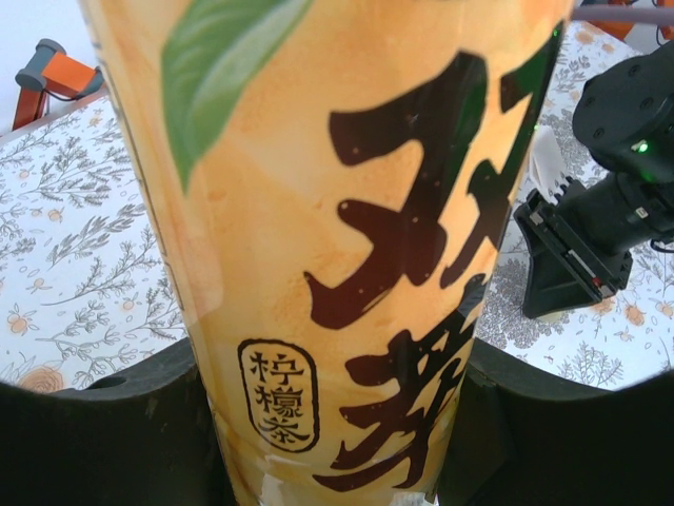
What's the depth of pixel [462, 396] in this frame? Use centimeters. Number only.

8.7

What's the depth of pixel [498, 196] in this frame? Use centimeters. Number only.

6.3

How far away does pixel [22, 91] sit from the point where this was shot? Use centimeters. Number only.

47.6

How much distance separates the camera from pixel [277, 456]? Use centimeters. Number only.

8.8

Estimate the distance between the camera and pixel [336, 394]. Use centimeters. Number only.

7.5

How far does pixel [104, 222] sit from pixel [277, 456]? Use centimeters. Number only.

41.1

Tell me how far into the scene pixel [104, 222] sits, measured from the camera. Use centimeters. Number only.

42.4

